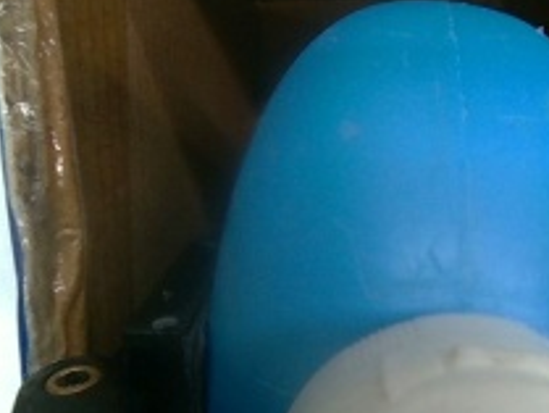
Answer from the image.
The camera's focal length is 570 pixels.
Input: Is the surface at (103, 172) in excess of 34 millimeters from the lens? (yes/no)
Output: Yes
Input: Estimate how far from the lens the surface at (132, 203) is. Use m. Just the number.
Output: 0.090
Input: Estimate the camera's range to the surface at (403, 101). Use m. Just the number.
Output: 0.070
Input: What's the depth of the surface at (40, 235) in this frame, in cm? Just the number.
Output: 7.1
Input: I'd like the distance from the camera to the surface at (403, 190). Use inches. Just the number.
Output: 2.6
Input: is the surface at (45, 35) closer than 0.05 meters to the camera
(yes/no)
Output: No
